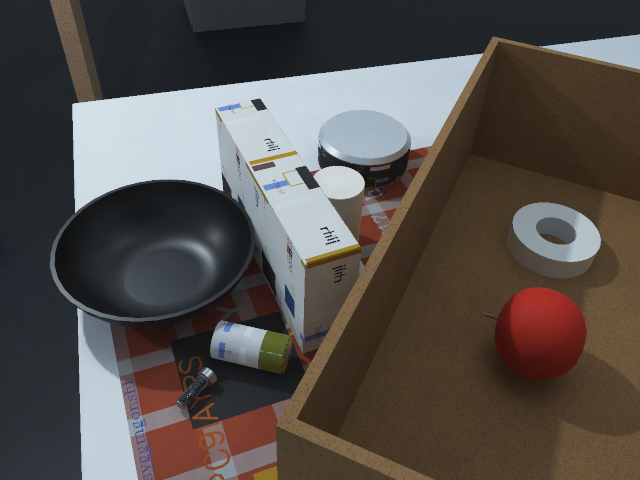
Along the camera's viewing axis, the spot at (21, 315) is 129.1 centimeters out.
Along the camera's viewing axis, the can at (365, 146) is 54.4 centimeters out.
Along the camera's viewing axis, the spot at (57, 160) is 167.0 centimeters out.
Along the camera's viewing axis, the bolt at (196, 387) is 39.3 centimeters out.
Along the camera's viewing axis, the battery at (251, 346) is 40.0 centimeters out.
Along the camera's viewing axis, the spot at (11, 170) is 163.3 centimeters out.
